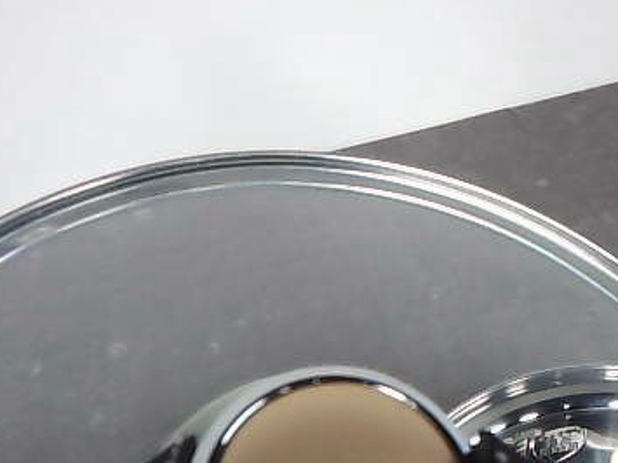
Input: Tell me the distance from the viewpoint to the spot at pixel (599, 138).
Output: Roughly 77.6 centimeters from the viewpoint.
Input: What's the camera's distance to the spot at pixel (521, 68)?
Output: That's 81.7 centimeters.
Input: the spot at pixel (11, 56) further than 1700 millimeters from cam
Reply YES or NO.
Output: NO
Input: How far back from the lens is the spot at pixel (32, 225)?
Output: Roughly 17.9 centimeters.
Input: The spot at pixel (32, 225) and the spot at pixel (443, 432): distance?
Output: Best guess: 10.8 centimeters.
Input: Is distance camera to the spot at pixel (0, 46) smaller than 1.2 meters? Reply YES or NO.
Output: YES
